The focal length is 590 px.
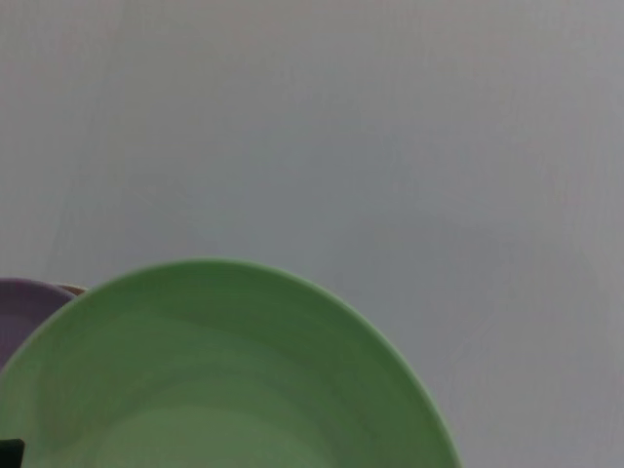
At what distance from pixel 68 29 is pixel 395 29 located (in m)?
0.337

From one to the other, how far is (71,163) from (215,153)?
148mm

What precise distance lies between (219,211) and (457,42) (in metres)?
0.269

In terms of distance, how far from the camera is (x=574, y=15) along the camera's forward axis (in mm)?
526

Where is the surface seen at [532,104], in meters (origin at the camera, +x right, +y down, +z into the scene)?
(0.189, -0.115, 0.525)

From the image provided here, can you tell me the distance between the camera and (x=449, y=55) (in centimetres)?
54.4

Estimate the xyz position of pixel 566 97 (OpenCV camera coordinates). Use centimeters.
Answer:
(21.7, -12.0, 52.0)

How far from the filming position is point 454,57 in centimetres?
54.3

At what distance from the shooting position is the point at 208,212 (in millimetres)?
560

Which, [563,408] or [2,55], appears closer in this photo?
[563,408]

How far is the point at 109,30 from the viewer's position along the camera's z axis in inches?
24.06

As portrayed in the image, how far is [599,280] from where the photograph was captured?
0.499m

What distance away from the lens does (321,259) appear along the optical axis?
536 millimetres

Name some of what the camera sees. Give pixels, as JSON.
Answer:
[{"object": "plate", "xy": [214, 380]}]

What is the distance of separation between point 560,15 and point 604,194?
16.5 centimetres

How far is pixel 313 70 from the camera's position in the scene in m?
0.565
